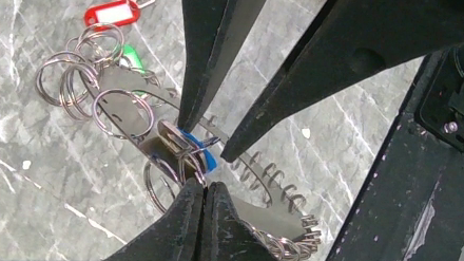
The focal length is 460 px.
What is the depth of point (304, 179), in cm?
41.9
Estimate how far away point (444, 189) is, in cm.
45.2
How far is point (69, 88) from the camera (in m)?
0.38
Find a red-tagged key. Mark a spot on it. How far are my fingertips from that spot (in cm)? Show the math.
Where the fingertips would meet: at (209, 189), depth ≈ 14.9 cm
Red-tagged key: at (118, 12), depth ≈ 40.4 cm
Forward = object depth − fingertip depth = 40.4 − 14.9 = 25.5 cm
Right of the fingertips ≈ -9.1 cm
Down from the fingertips ≈ -12.7 cm
Distance = √(forward² + right² + down²) = √(25.5² + (-9.1)² + (-12.7)²) = 29.9 cm
